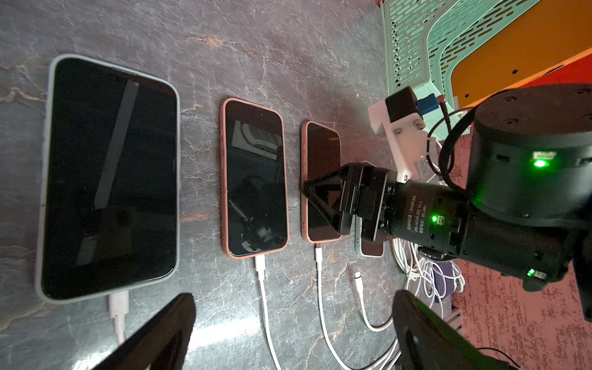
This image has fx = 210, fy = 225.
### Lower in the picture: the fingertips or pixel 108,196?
the fingertips

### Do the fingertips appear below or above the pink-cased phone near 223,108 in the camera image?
below

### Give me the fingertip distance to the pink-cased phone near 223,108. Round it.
around 0.18 metres

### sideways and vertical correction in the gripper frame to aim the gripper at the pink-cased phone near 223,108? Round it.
0.07 metres to the left; 0.06 metres up

